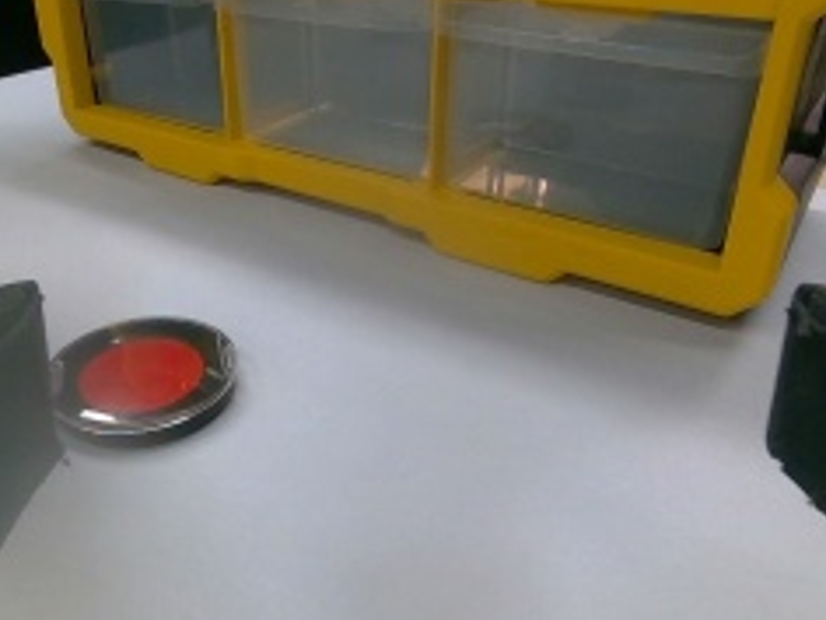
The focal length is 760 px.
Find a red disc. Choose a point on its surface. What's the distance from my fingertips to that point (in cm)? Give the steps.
Where the fingertips would meet: at (398, 302), depth ≈ 11.2 cm
Red disc: at (145, 373), depth ≈ 24.5 cm
Ahead = object depth − fingertip depth = 24.5 − 11.2 = 13.3 cm
Right of the fingertips ≈ -7.1 cm
Down from the fingertips ≈ 3.0 cm
Straight-line distance = √(ahead² + right² + down²) = √(13.3² + (-7.1)² + 3.0²) = 15.4 cm
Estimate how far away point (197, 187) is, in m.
0.41
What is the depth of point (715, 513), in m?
0.20
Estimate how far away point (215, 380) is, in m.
0.24
